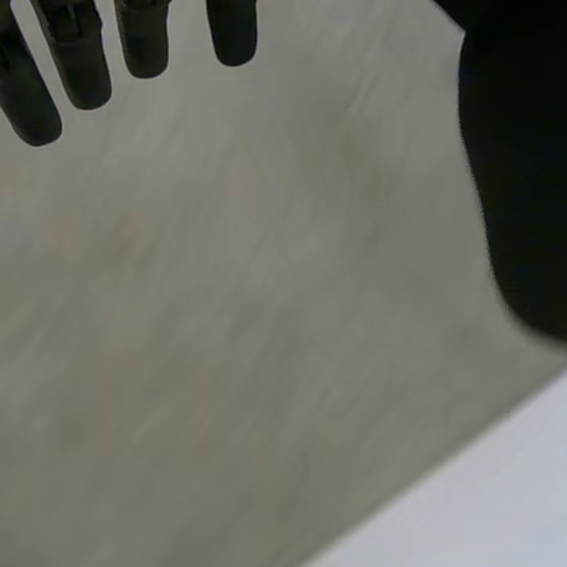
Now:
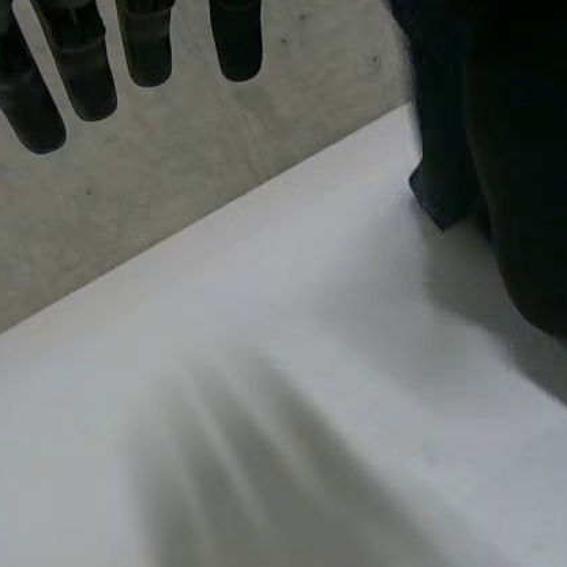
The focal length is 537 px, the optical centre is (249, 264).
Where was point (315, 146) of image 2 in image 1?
[508, 415]
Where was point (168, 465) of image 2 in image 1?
out of view
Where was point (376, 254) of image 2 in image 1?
out of view
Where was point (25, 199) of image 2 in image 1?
[209, 508]
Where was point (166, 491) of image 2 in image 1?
out of view
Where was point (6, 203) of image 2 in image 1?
[190, 515]
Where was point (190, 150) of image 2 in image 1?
[375, 436]
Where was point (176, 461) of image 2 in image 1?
out of view
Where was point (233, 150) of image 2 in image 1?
[421, 430]
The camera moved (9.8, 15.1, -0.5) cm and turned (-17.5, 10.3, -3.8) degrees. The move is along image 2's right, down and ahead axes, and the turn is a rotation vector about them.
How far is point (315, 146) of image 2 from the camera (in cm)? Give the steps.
Same point in image 1: (508, 415)
Lens distortion: small
Without the rotation = (508, 415) rotated by (17.5, -10.3, 3.8) degrees = (385, 255)
Shift in y = 255 − 146 = 109 px
Pixels from centre = 255 − 264 = -9 px
Depth = (focal length × move down − pixels from centre × move ahead) ÷ shift = (537 × 15.1 − (-9) × (-0.5)) ÷ 109 = (8108.7 − 4.5) ÷ 109 = 8104.2 ÷ 109 = 74.4 cm
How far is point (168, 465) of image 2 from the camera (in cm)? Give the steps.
Same point in image 1: out of view, so can't triangulate
Estimated depth ≈ 27.3 cm
